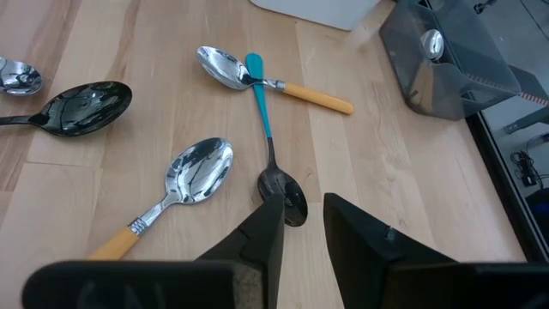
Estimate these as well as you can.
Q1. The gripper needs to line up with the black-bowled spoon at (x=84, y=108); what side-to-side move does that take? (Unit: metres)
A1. 0.150 m to the left.

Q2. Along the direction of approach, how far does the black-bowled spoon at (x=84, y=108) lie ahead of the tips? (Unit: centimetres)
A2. Approx. 10.3 cm.

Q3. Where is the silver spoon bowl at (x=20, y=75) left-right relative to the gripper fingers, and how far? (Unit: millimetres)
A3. Just about 195 mm to the left.

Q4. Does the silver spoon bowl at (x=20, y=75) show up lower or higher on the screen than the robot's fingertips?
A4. The silver spoon bowl at (x=20, y=75) is higher in the shot.

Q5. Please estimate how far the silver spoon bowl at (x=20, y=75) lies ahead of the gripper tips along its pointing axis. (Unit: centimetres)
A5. 11.0 cm or so.

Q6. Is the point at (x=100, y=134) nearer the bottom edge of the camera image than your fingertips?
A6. No.

